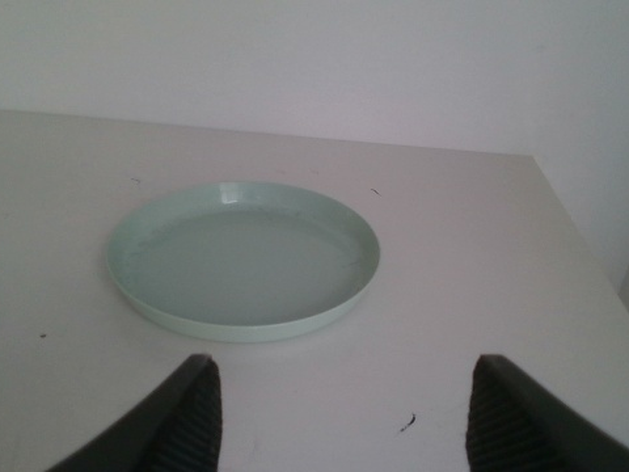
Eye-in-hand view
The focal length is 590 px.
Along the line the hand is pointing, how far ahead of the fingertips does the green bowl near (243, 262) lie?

0.283 m.

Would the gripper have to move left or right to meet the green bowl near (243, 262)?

Left.

